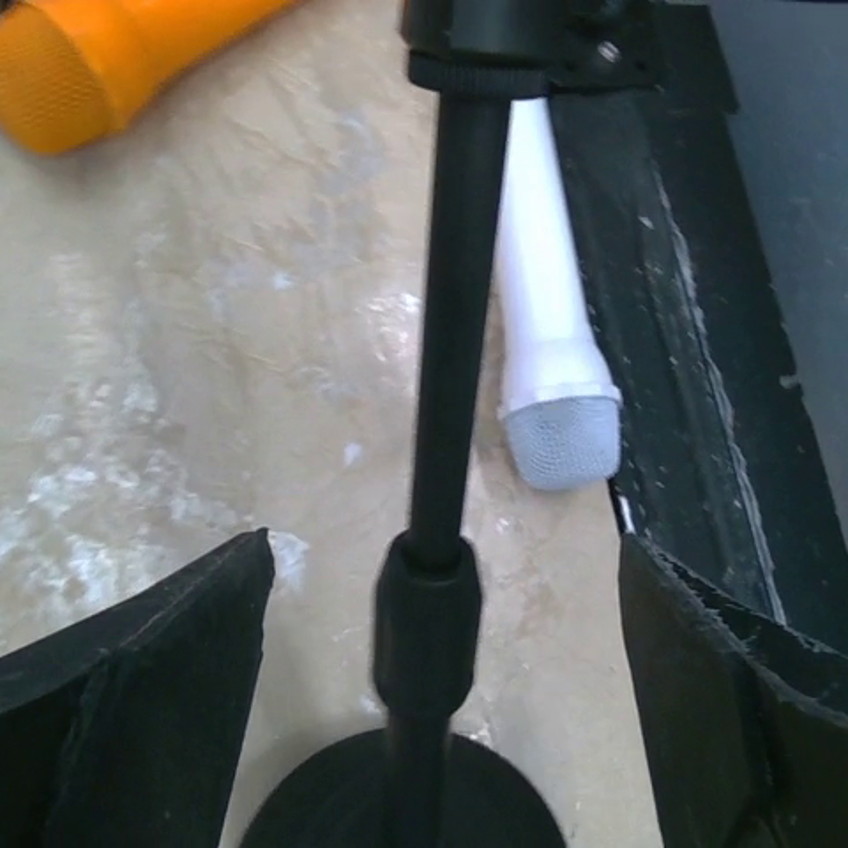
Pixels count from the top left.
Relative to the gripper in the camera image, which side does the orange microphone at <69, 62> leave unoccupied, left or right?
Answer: Right
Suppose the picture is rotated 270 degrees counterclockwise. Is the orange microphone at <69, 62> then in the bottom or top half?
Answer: Top
